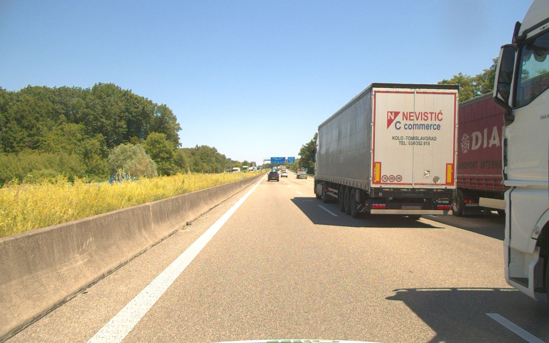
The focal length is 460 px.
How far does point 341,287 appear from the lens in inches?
253

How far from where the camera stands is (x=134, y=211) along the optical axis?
8.91m

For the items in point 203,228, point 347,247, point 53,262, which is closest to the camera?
point 53,262

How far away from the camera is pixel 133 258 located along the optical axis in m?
8.05

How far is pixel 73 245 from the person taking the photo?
19.8 ft

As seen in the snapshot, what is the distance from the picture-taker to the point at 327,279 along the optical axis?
278 inches

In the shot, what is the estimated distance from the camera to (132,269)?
24.6 feet

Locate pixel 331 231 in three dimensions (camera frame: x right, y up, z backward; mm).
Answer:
(1473, -1676, -13000)

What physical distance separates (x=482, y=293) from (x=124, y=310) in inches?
182

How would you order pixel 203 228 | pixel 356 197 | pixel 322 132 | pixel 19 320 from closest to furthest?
pixel 19 320, pixel 203 228, pixel 356 197, pixel 322 132

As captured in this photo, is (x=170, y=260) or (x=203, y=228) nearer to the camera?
(x=170, y=260)

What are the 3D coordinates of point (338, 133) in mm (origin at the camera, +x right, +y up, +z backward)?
(2549, 1430, -19932)

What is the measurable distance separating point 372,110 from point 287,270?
23.3 feet

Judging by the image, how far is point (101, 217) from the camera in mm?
7602

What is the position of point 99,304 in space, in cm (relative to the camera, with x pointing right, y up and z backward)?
(-214, -154, -551)

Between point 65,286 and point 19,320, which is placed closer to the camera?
point 19,320

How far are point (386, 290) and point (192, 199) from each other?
10192 mm

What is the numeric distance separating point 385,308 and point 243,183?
41548 millimetres

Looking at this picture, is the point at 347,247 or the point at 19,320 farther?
the point at 347,247

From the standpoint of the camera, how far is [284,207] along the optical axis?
2171 centimetres

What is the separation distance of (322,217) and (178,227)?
20.7 feet

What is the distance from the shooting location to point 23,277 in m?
4.79

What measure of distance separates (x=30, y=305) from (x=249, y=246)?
581 cm
